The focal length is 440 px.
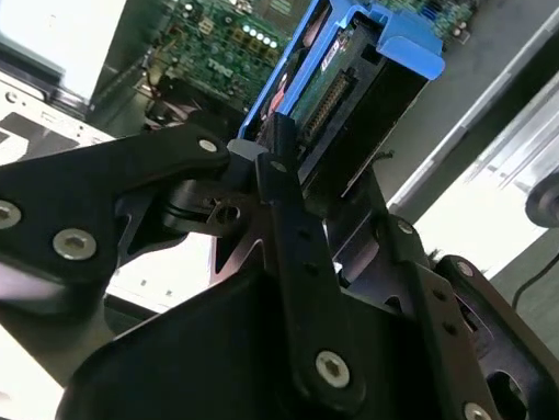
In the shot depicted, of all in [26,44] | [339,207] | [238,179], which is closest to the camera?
[238,179]

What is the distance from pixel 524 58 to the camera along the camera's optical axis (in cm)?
26.8

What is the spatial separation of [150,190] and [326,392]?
5.4cm

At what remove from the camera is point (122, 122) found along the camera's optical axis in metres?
0.36

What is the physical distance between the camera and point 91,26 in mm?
279

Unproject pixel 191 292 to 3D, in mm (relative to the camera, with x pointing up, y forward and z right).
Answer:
(-120, 646, -130)

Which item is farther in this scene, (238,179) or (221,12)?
(221,12)

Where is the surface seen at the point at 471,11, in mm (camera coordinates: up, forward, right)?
(183, 387, 178)

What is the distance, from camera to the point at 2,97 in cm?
29.4

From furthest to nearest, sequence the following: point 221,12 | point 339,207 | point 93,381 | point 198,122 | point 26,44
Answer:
point 221,12 > point 198,122 > point 26,44 > point 339,207 > point 93,381

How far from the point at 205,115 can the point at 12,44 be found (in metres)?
0.15

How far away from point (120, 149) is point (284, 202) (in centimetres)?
3.7

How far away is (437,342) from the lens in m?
0.08

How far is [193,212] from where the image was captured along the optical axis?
10.5cm

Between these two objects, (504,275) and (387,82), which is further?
(504,275)

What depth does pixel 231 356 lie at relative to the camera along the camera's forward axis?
6.8cm

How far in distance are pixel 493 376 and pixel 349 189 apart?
6.5cm

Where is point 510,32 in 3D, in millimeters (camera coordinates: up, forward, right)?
(137, 323, 178)

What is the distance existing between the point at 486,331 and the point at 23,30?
31.9cm

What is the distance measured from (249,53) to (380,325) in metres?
0.38

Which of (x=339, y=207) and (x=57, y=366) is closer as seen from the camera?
(x=57, y=366)

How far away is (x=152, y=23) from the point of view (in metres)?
0.39

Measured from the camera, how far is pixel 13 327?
0.212 ft
